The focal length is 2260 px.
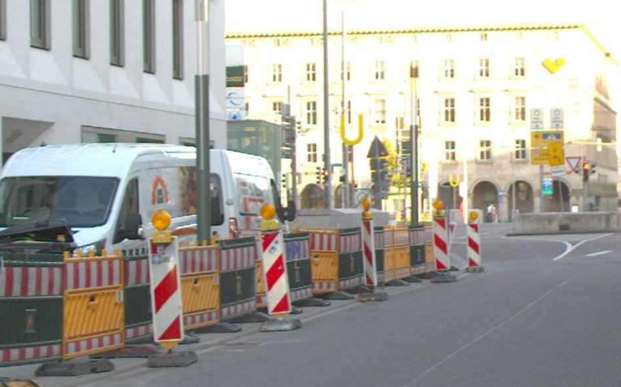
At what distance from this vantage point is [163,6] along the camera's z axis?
1849 inches

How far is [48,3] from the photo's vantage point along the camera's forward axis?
3939 cm

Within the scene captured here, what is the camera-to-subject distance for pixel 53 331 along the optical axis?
20124 millimetres

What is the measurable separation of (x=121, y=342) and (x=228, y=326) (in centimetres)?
492

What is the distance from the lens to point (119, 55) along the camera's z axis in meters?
44.2

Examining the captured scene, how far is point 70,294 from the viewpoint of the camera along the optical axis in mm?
20549

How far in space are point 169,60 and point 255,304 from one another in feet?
69.3

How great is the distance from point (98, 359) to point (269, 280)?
332 inches

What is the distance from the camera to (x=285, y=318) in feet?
95.0

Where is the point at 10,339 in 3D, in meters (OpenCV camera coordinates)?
(-2.54, 1.23, 19.06)

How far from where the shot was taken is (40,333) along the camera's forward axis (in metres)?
19.9

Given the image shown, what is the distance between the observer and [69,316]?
812 inches

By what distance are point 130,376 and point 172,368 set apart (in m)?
0.89

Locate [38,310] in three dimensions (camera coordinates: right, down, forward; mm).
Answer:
(-2384, 1024, 19775)

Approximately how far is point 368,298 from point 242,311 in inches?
301

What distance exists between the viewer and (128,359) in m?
21.3

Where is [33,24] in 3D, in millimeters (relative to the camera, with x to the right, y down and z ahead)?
(-4789, -2912, 39071)
